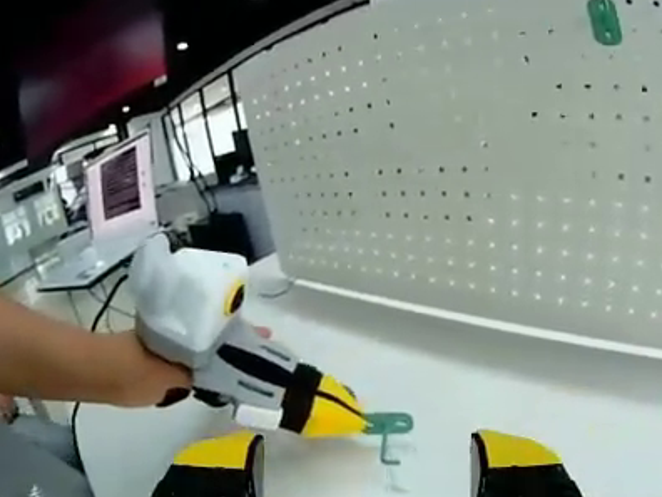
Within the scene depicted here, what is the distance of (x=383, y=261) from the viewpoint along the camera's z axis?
0.446 meters

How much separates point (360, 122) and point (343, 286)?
0.784 ft

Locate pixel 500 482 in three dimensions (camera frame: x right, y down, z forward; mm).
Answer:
(39, 55, 62)

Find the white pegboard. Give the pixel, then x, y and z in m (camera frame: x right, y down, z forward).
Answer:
(545,176), at (0.190, -0.068, 0.271)

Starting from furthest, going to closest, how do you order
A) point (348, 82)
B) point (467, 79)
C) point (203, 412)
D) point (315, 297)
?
point (315, 297) → point (348, 82) → point (203, 412) → point (467, 79)

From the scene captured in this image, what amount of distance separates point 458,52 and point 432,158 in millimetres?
114

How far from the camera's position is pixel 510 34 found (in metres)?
0.240

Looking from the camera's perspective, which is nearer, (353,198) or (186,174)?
(353,198)

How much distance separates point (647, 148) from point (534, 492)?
0.290m

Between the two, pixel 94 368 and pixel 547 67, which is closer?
pixel 94 368

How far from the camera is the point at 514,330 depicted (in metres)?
0.346

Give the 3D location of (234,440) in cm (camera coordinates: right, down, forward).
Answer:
(-3.2, 5.9, 9.7)

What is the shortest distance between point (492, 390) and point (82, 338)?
13.56 inches

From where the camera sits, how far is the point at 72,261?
0.761 m

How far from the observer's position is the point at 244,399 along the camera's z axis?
21.7 centimetres

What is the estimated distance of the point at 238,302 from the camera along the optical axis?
9.34 inches

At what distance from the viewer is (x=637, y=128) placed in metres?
0.194

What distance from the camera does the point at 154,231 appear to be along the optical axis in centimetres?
74.9
